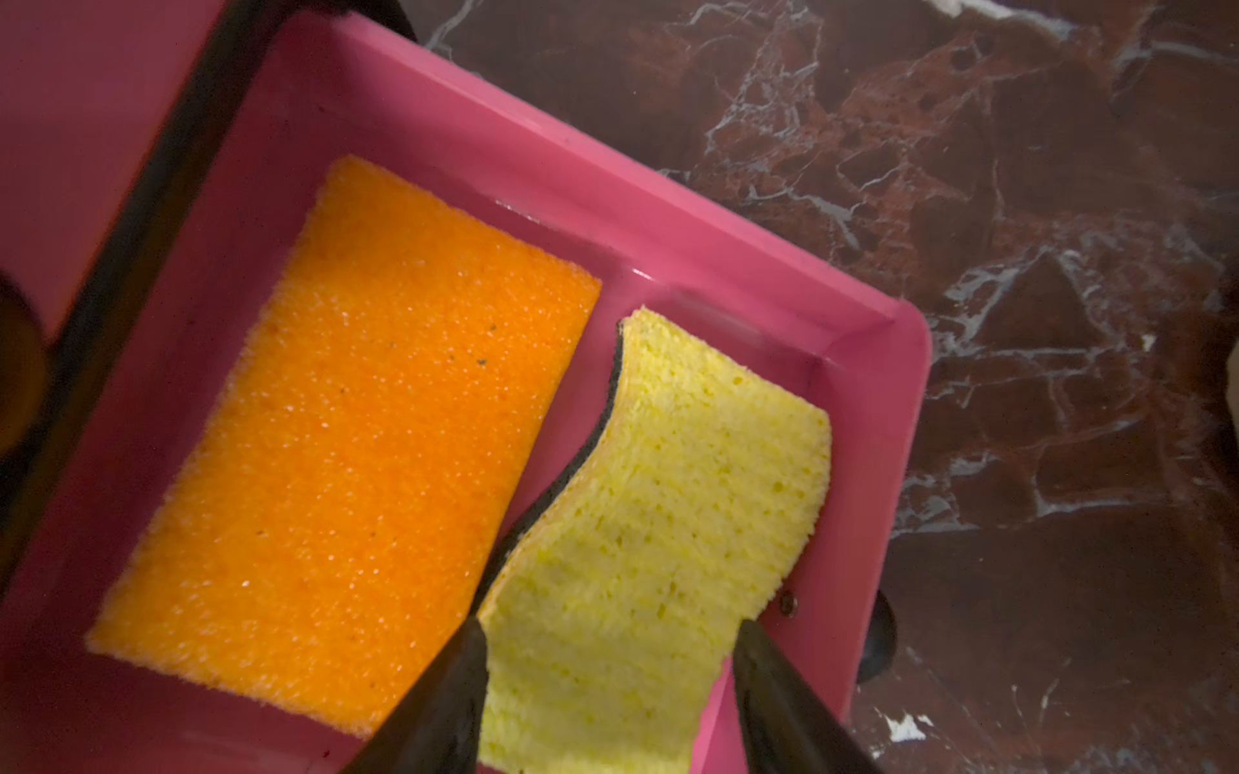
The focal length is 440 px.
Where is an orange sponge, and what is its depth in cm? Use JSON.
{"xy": [290, 592], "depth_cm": 10.0}
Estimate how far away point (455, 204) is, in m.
0.127
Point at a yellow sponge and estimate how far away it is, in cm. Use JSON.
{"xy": [660, 552], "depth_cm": 11.3}
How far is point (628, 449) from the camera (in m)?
0.115
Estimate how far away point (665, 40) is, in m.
0.211
